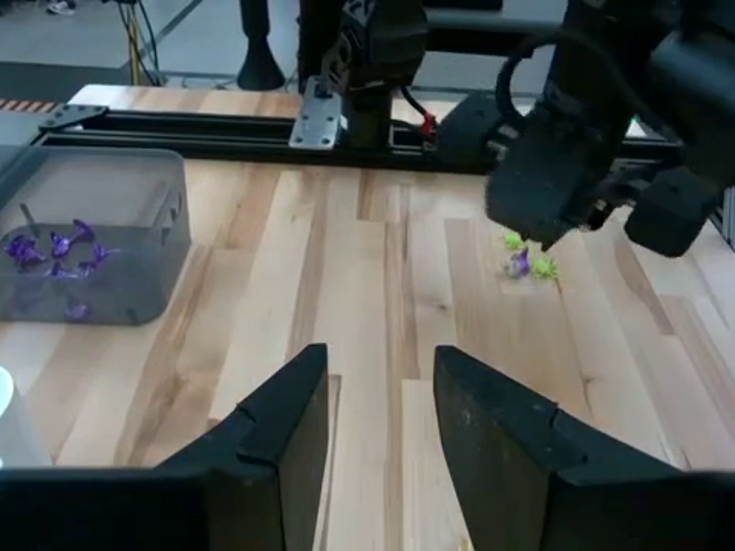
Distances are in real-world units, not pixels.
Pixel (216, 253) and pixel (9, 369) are 18.3 cm apart.
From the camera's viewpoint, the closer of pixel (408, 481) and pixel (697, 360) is pixel (408, 481).
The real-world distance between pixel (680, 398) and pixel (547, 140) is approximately 21.2 cm.
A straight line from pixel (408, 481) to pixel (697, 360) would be 24.8 cm long.
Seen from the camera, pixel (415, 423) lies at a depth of 33.5 cm.
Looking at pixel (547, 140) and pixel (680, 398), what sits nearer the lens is pixel (547, 140).
